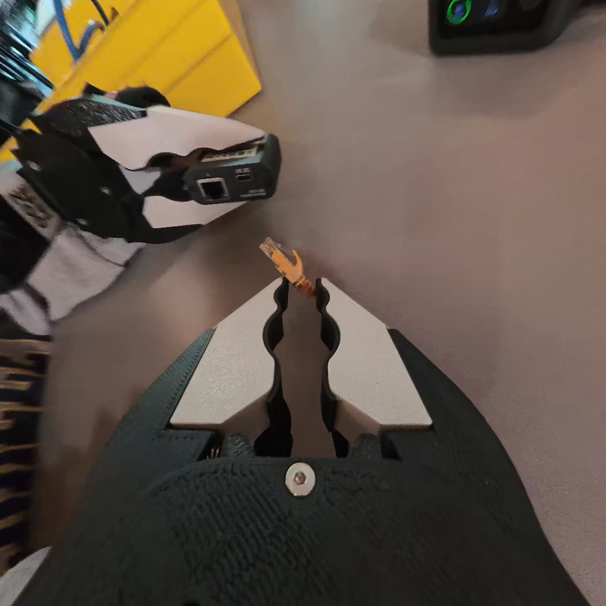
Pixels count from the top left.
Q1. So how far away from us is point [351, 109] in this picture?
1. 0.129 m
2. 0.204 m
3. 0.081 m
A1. 2

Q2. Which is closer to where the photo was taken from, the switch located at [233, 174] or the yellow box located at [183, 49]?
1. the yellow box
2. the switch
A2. 2

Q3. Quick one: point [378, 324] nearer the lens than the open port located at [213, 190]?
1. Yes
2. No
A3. 1

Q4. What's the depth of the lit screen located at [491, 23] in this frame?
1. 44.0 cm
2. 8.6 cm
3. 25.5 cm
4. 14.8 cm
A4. 4

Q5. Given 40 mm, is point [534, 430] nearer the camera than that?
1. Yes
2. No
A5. 2

